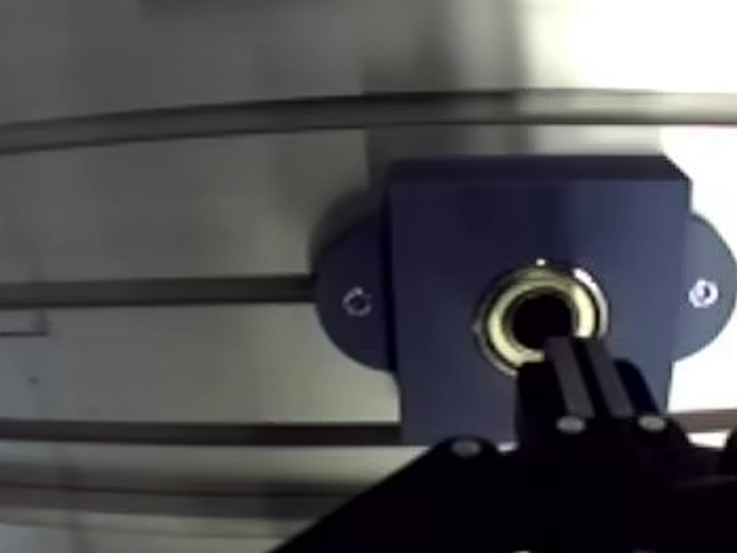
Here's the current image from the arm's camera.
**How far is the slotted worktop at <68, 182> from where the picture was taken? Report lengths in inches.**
8.8 in

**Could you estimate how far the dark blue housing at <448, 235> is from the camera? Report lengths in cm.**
19.6 cm

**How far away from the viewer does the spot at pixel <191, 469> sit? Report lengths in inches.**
10.3 in

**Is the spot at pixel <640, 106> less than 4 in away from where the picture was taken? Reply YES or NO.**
NO

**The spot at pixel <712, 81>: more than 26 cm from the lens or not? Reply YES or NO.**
NO

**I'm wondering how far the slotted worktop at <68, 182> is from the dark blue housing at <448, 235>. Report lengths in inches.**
4.4 in

